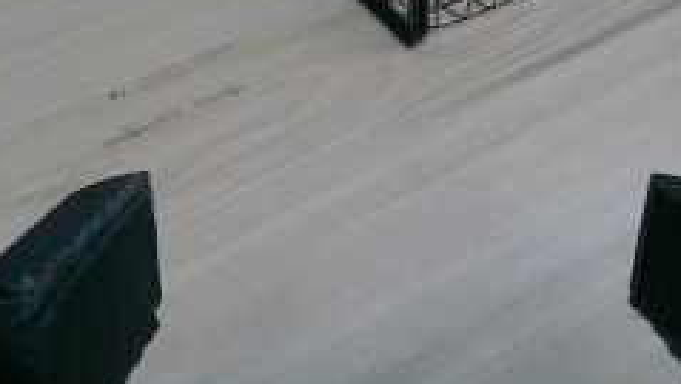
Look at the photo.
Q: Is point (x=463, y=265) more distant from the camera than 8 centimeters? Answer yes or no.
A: Yes.
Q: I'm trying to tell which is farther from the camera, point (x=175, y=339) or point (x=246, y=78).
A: point (x=246, y=78)
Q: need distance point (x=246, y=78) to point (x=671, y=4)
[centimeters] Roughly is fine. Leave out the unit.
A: 17
